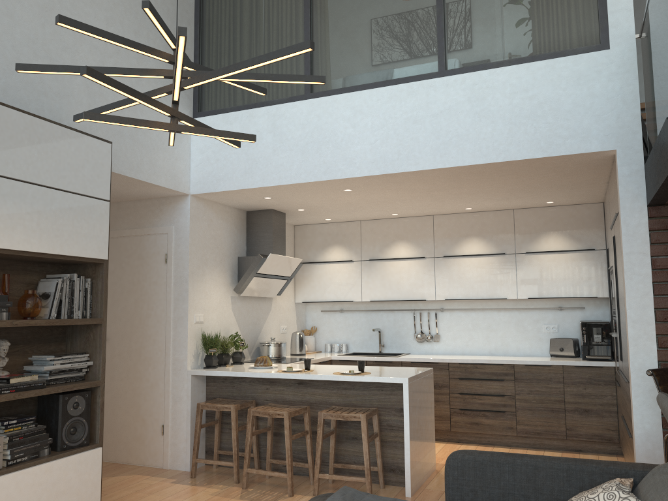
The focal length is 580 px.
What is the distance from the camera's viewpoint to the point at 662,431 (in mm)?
3616

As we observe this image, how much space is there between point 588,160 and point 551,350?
8.31ft

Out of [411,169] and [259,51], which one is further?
[259,51]

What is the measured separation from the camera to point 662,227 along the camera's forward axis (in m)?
3.72

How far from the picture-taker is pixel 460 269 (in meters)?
6.27

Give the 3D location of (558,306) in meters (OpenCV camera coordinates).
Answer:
(2.39, 0.59, 6.14)

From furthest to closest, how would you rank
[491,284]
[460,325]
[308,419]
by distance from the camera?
1. [460,325]
2. [491,284]
3. [308,419]

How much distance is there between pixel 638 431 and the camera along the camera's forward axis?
144 inches

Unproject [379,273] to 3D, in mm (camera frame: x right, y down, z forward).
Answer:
(526, 258, 6619)

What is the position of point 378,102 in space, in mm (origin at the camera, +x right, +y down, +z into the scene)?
(353, -1167, 4567)

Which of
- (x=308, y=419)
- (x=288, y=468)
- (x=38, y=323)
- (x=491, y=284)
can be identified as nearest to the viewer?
(x=38, y=323)

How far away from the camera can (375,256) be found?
6659mm

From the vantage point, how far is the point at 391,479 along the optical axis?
4.47m

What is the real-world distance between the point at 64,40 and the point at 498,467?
3.81 m

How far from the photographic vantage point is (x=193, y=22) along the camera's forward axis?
5374 millimetres

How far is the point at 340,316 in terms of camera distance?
7.10 metres

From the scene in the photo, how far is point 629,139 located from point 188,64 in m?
3.03

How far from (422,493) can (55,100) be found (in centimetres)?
378

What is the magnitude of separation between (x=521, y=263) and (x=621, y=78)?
2.49 m

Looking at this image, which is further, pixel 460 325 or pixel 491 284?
pixel 460 325

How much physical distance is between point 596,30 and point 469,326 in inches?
135

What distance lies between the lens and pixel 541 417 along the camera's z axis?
5.57 metres

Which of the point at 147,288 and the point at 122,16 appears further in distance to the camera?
the point at 147,288
